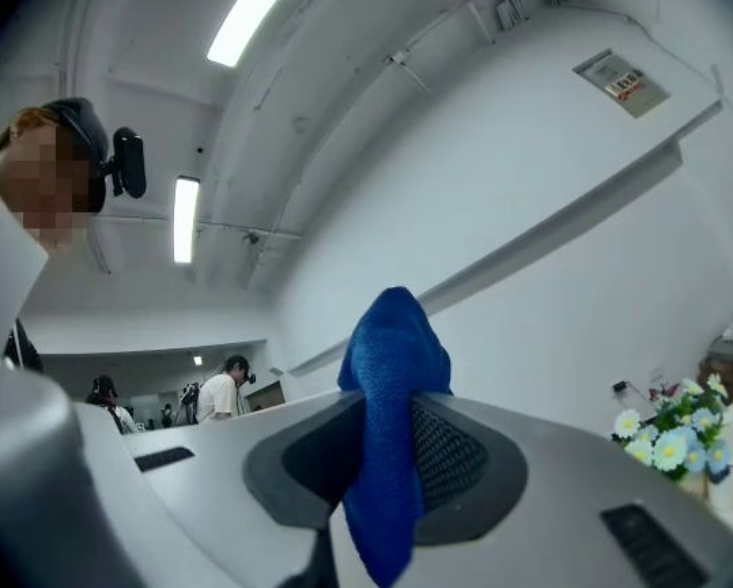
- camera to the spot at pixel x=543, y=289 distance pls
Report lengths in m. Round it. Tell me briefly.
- Approximately 1.0 m.
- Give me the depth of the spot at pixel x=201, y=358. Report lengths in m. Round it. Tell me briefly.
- Approximately 3.8 m.
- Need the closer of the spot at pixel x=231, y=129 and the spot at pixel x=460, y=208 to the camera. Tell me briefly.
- It looks like the spot at pixel x=460, y=208 is nearer.
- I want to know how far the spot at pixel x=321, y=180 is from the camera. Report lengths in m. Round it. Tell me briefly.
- 2.2 m.
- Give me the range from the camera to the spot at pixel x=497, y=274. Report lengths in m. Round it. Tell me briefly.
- About 1.2 m.
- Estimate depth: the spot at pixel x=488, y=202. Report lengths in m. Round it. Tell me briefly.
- The spot at pixel x=488, y=202 sits about 1.1 m away.
